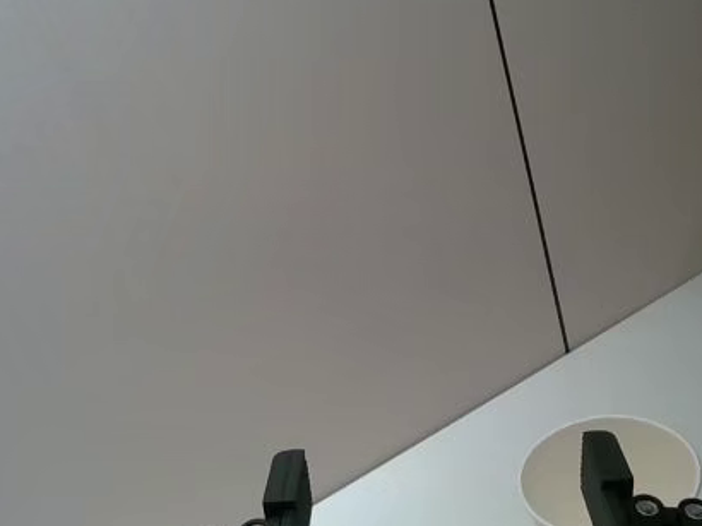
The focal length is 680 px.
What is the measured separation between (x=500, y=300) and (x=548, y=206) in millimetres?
96

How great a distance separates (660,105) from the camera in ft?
2.044

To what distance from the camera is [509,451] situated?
0.536 m

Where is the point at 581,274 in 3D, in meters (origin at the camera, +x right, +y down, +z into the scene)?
(0.221, 0.012, 0.630)

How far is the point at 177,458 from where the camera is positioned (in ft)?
1.640

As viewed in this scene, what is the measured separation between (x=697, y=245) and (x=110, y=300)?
577mm

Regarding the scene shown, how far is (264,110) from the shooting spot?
1.555 ft

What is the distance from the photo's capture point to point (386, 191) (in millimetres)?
526

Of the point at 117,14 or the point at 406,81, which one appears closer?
the point at 117,14

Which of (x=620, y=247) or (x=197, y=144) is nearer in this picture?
(x=197, y=144)

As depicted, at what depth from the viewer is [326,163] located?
1.643 feet

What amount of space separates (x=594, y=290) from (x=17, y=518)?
1.659 feet

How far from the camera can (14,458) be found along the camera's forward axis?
0.453 m

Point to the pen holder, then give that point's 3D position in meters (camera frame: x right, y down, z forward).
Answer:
(658, 478), at (0.162, 0.114, 0.344)

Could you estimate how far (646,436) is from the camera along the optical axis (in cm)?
34.9

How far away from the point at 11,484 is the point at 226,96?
285mm

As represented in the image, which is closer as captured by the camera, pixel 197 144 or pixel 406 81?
pixel 197 144

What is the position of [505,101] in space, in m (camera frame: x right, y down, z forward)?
(0.130, -0.135, 0.554)
